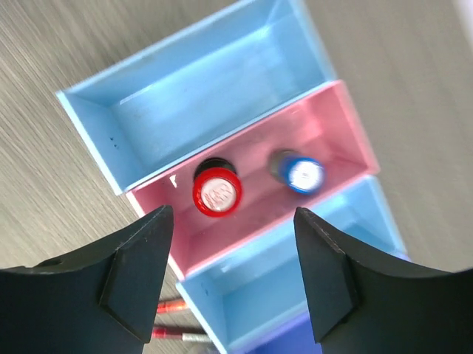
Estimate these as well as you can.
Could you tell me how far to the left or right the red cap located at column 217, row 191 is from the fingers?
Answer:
1.1 centimeters to the left.
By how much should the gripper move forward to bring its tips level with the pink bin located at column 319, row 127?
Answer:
12.9 centimeters.
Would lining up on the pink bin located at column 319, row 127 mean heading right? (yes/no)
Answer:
Yes.
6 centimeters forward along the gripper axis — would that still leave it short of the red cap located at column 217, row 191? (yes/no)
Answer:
No.
